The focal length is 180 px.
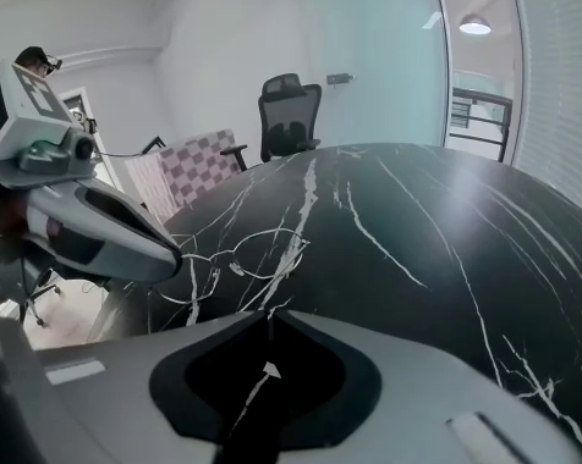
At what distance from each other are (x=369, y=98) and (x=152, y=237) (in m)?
1.64

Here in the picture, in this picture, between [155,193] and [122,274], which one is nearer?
[122,274]

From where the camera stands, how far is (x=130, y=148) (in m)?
1.70

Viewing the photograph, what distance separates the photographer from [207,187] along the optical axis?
3.928ft

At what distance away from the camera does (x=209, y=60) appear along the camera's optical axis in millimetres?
1362

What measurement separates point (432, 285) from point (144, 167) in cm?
146.2

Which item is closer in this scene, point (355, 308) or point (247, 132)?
point (355, 308)

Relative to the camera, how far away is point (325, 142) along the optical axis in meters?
1.50

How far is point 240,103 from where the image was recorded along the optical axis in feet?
5.11

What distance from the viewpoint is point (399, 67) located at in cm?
96.7

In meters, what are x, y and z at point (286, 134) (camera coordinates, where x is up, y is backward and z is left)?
(0.735, -1.293, 0.024)

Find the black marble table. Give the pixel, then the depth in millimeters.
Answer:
(435, 231), 173 millimeters

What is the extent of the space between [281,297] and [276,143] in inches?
56.16

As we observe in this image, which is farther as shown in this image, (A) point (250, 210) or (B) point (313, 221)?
(A) point (250, 210)

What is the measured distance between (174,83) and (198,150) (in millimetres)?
1671

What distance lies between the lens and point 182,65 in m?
1.46

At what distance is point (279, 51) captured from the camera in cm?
116.4

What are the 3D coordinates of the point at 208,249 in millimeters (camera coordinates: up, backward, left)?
(-21, -199, 94)
